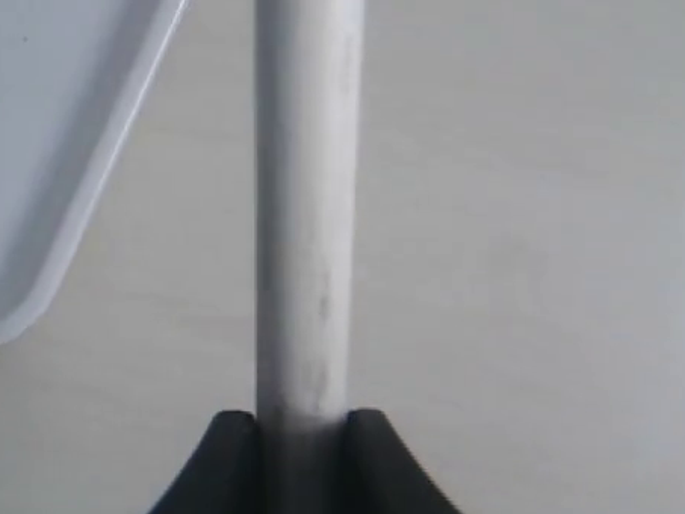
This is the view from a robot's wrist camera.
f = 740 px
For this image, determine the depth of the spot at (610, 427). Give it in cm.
About 24.6 centimetres.
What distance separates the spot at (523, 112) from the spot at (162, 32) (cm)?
About 11.3 centimetres.
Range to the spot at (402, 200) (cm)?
About 23.4 centimetres.
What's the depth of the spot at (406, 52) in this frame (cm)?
About 23.0 centimetres.
